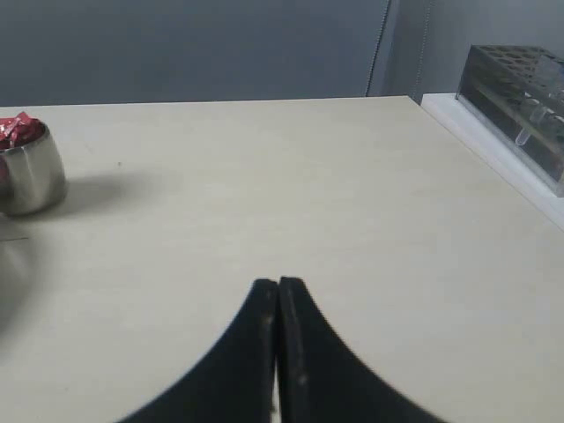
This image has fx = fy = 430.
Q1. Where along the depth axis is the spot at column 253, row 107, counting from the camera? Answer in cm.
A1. 65.9

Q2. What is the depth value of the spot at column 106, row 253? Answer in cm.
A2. 38.5

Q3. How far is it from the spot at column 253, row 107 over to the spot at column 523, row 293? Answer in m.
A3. 0.436

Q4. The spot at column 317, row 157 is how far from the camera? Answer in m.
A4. 0.541

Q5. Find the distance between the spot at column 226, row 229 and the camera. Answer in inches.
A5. 16.5

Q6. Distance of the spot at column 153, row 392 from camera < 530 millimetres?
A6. Yep

